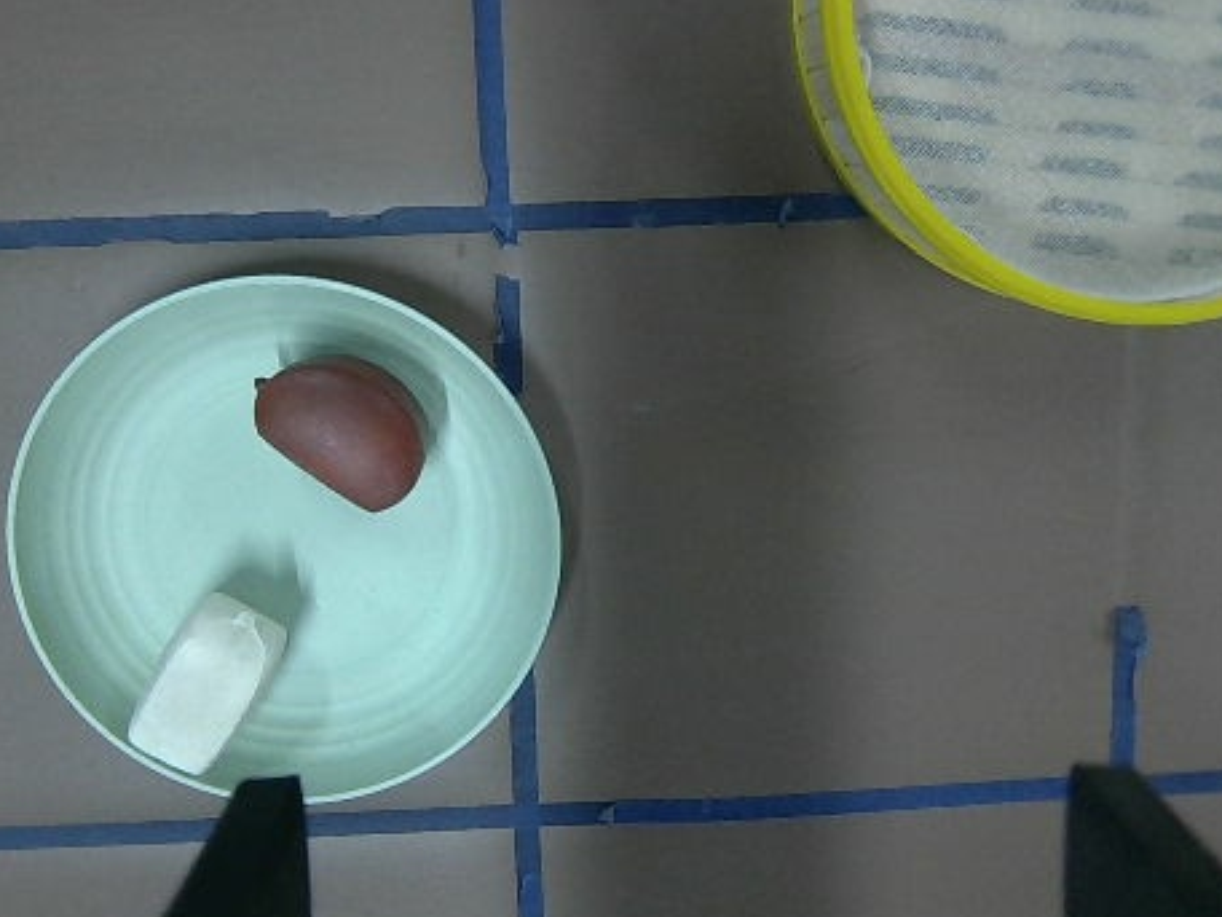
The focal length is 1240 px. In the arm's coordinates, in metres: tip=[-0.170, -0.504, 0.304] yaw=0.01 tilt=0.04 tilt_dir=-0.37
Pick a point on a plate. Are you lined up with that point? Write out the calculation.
Plate: at (443, 601)
Spot straight below the gripper: (592, 408)
Offset right in the picture ≈ -0.059 m
Offset up in the picture ≈ -0.074 m
Picture right, in the arm's axes = (cos(yaw), sin(yaw)) = (cos(0.01), sin(0.01)) = (1.000, 0.010)
Picture up, in the arm's axes = (-sin(yaw), cos(yaw)) = (-0.010, 1.000)
Move = offset right × picture right + offset up × picture up = -0.059 × (1.000, 0.010) + (-0.074) × (-0.010, 1.000) = (-0.058, -0.075) m
New position = tip + move = (-0.170, -0.504) + (-0.058, -0.075) = (-0.228, -0.579) m
Length of the move = √((-0.058)² + (-0.075)²) = 0.095 m
Lined up (within 0.02 m)? 0.095 ≥ 0.02, so no
